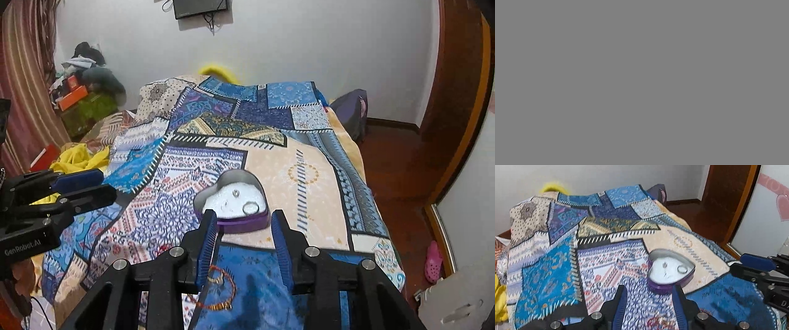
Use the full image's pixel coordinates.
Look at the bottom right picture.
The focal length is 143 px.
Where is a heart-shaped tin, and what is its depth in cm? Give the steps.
Location: (689, 277)
Edge pixels: (648, 270), (693, 274)
Apparent size = sqrt((693 - 648)**2 + (274 - 270)**2) = 45 px
Actual size ~ 9.0 cm
Depth = focal length * actual size / apparent size = 143 * 9.0 / 45 = 28.6 cm
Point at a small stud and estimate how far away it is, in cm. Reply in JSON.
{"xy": [664, 264], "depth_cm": 30.1}
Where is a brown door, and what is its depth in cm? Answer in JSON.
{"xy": [735, 173], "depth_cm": 138.2}
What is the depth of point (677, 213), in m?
1.85
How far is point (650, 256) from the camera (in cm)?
29.9
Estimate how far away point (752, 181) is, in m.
0.80
